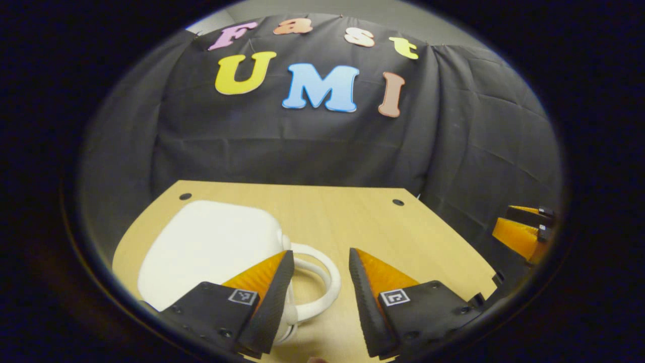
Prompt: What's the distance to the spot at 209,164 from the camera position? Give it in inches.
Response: 33in

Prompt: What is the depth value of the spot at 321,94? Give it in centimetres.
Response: 79cm

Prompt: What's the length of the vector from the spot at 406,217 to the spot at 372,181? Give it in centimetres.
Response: 52cm

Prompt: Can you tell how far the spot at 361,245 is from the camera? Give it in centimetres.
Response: 42cm

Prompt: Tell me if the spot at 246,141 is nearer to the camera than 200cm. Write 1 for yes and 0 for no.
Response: 1

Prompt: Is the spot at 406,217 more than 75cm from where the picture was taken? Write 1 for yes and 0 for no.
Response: 0

